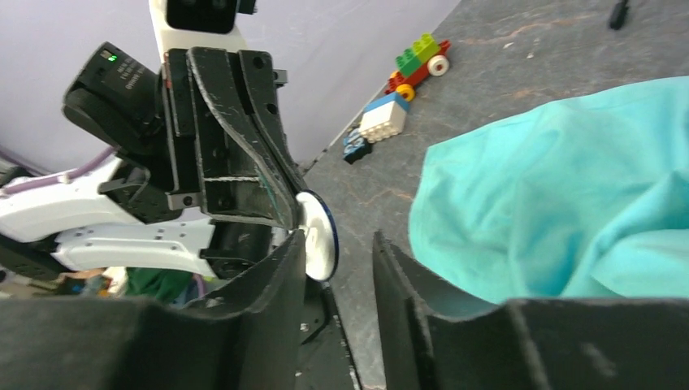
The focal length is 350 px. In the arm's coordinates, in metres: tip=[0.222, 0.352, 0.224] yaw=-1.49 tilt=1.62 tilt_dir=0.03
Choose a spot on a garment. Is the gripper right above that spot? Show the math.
Garment: pixel (548, 214)
Going straight down, the gripper lands at: (339, 235)
Gap right in the image ≈ 0.058 m
Gap up in the image ≈ 0.093 m
Image right, in the arm's axes = (cos(yaw), sin(yaw)) = (cos(-1.49), sin(-1.49)) = (0.081, -0.997)
Image up, in the arm's axes = (-sin(yaw), cos(yaw)) = (0.997, 0.081)
Move = gap right · image right + gap up · image up = 0.058 · (0.081, -0.997) + 0.093 · (0.997, 0.081) = (0.097, -0.050) m
Target = tip + move = (0.222, 0.352) + (0.097, -0.050) = (0.319, 0.302) m
Length of the move = √(0.097² + (-0.050)²) = 0.109 m
Lined up (within 0.02 m)? 0.109 ≥ 0.02, so no
